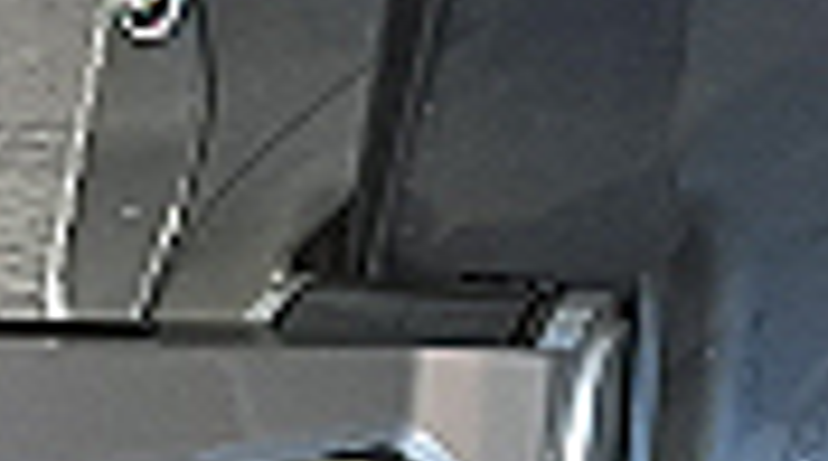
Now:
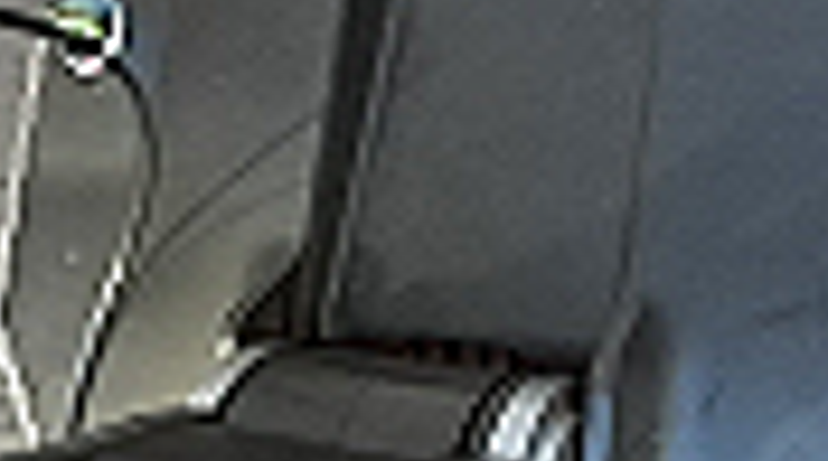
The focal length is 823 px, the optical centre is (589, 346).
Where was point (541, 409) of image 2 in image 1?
[588, 317]
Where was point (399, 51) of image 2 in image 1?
[447, 8]
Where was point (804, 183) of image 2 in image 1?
out of view
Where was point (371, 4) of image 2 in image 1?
out of view
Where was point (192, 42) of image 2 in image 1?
[249, 5]
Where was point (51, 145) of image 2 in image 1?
[114, 107]
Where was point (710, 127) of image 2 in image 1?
[754, 49]
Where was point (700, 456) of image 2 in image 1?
[752, 370]
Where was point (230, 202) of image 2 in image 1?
[283, 152]
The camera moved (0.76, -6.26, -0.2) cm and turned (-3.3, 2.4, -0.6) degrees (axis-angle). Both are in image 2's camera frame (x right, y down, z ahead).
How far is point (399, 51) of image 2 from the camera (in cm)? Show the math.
In image 1: (447, 8)
Lens distortion: small
With the camera's turn undone = (447, 8) rotated by (3.3, -2.4, 0.6) degrees = (411, -54)
Parallax in y = -54 - 51 = -105 px
Pixels from centre = -54 - 346 = -400 px
Depth = (focal length × move down - pixels from centre × move ahead) / parallax = (823 × (-6.26) - (-400) × (-0.2)) / (-105) = (-5151.98 - 80) / (-105) = -5231.98 / (-105) = 49.8 cm
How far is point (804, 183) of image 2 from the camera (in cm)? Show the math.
In image 1: out of view, so can't triangulate
Depth by eye ≈ 39.2 cm
